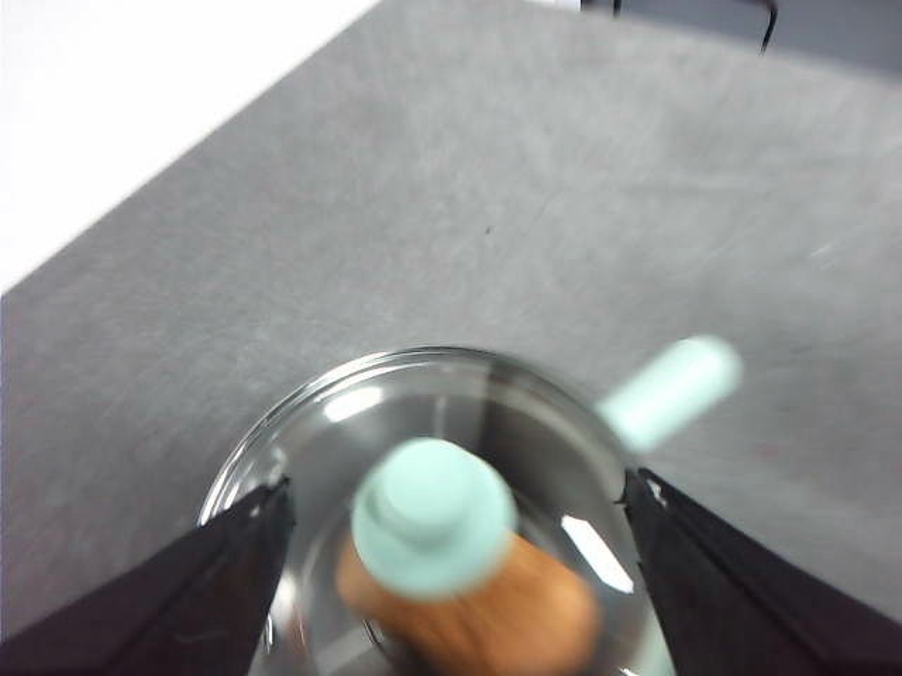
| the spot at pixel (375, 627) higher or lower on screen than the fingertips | lower |
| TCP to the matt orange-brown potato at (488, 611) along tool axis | 5.9 cm |
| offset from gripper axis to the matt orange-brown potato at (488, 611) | right: 0.8 cm and down: 8.5 cm |
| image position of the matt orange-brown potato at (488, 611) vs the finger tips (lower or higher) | lower |
